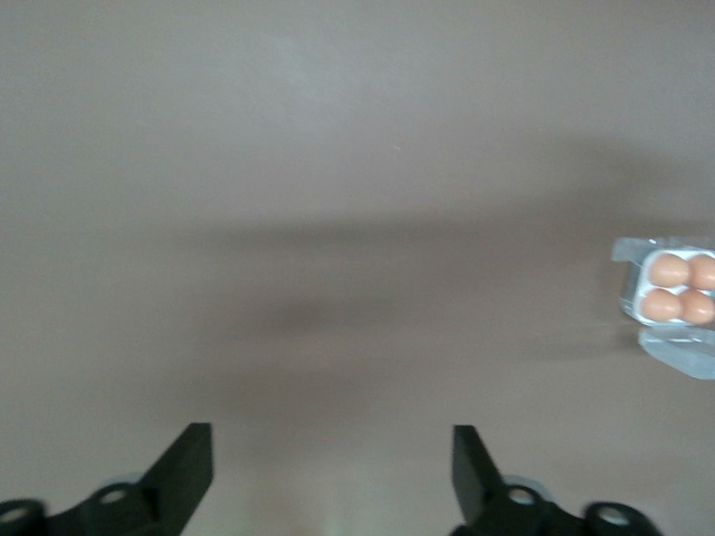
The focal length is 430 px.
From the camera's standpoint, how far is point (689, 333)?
0.55 m

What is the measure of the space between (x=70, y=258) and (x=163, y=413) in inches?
8.86

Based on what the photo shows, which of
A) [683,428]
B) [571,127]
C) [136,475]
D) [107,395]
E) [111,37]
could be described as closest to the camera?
[111,37]

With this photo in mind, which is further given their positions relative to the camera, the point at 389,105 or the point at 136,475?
the point at 136,475

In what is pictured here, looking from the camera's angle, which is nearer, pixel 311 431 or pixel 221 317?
pixel 221 317

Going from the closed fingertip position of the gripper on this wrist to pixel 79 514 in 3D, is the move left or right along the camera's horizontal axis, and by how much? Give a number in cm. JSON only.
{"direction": "left", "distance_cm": 5.7}

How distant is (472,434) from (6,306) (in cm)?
57.6

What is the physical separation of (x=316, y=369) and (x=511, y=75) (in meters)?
0.42

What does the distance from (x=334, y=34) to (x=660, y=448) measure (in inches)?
29.38

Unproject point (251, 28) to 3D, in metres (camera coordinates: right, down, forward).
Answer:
(-0.112, -0.251, 0.441)

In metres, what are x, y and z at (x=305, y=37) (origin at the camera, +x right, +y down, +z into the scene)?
(-0.058, -0.245, 0.448)

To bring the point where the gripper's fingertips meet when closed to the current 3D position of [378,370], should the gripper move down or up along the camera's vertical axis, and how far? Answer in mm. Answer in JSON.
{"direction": "down", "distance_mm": 66}

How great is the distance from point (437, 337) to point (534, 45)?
1.183 ft

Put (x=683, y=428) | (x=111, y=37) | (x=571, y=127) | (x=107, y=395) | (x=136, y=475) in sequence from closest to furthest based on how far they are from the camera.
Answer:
(x=111, y=37) → (x=571, y=127) → (x=107, y=395) → (x=136, y=475) → (x=683, y=428)

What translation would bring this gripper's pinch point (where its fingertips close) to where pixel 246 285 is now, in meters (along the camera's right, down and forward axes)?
(-0.127, -0.047, 0.356)

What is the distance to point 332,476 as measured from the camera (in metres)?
0.62

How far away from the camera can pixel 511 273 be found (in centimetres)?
55.1

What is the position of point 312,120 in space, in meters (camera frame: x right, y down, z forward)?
(-0.053, -0.167, 0.473)

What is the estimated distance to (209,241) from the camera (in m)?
0.50

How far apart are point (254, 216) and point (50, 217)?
222 millimetres

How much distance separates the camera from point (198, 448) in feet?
0.46

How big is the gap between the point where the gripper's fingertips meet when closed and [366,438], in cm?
47.0

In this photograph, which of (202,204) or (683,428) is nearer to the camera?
(202,204)

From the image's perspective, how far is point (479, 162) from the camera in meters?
0.51

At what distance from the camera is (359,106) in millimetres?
474

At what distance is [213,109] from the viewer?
46.0 centimetres

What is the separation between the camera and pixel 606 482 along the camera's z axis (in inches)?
26.46
